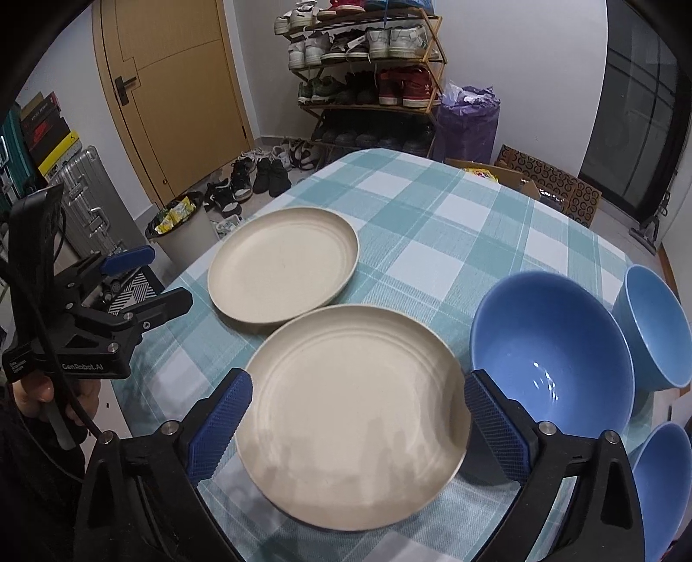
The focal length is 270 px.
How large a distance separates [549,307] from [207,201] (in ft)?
5.059

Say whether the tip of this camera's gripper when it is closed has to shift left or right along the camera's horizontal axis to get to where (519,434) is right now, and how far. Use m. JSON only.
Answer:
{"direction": "right", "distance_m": 0.049}

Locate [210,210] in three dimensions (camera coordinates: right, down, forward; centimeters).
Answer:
(-82.1, -49.3, 124.4)

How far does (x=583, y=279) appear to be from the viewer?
290 millimetres

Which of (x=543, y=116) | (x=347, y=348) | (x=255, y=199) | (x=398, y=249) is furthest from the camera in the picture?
(x=255, y=199)

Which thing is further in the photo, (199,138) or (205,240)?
(199,138)

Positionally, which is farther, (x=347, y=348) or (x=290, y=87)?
(x=290, y=87)

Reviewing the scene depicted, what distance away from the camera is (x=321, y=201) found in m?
0.419

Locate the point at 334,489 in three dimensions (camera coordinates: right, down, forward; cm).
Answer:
(-1.9, 15.5, 17.5)

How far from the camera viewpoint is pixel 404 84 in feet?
2.366

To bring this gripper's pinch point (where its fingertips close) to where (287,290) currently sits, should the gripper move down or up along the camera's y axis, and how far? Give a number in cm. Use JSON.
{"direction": "up", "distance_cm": 4.7}

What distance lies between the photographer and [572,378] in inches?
7.42

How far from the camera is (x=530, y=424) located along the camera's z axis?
66mm

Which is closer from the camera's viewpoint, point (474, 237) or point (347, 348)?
point (347, 348)

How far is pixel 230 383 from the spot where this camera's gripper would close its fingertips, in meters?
0.064

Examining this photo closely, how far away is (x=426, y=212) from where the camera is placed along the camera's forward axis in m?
0.385

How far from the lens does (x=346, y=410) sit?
0.218 m

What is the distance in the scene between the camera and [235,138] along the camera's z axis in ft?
5.272

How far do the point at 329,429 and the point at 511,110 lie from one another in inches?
47.65

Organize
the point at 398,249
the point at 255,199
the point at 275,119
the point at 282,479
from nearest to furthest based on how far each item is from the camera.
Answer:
1. the point at 282,479
2. the point at 398,249
3. the point at 255,199
4. the point at 275,119

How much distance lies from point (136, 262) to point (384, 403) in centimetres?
27.0

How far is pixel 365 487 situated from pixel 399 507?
36 millimetres

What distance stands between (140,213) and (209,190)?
0.658m

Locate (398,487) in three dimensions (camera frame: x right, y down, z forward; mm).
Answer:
(31, 148, 169)

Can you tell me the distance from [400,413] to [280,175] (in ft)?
4.505

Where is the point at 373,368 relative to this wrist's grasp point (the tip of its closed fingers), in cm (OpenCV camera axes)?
(1.3, 2.6, 10.9)

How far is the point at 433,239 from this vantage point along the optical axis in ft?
1.140
